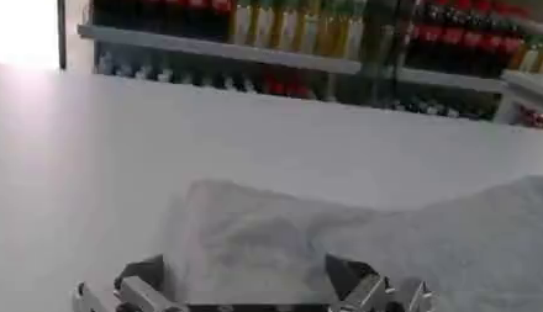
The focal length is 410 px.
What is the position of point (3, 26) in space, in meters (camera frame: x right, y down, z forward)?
(-1.165, -0.565, 1.650)

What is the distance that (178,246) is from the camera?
24.2 cm

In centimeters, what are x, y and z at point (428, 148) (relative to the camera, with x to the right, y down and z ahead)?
(17.8, -0.8, 49.1)

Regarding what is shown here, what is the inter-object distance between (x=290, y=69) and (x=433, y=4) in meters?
0.493

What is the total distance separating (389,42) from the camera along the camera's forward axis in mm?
1252

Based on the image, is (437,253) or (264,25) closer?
(437,253)

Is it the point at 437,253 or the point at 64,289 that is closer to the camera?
the point at 64,289

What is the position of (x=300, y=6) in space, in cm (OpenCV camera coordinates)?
(8.4, -45.8, 128.2)

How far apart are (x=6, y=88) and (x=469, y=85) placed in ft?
4.557

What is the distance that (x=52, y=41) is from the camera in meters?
1.708

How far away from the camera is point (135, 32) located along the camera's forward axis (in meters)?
1.166

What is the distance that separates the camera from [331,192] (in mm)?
344

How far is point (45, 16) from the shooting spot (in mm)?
1664

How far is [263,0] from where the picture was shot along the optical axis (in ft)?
4.080

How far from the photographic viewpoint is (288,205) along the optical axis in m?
0.297

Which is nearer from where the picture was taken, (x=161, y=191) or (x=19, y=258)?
(x=19, y=258)

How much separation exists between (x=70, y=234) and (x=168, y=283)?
69mm

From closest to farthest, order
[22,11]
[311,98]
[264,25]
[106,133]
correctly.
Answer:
1. [106,133]
2. [264,25]
3. [311,98]
4. [22,11]

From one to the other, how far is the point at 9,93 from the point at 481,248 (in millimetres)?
462

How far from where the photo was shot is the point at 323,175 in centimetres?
37.2

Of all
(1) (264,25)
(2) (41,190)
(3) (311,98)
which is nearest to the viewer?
(2) (41,190)

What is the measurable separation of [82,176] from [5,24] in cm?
179.3

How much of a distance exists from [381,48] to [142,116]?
1000 millimetres
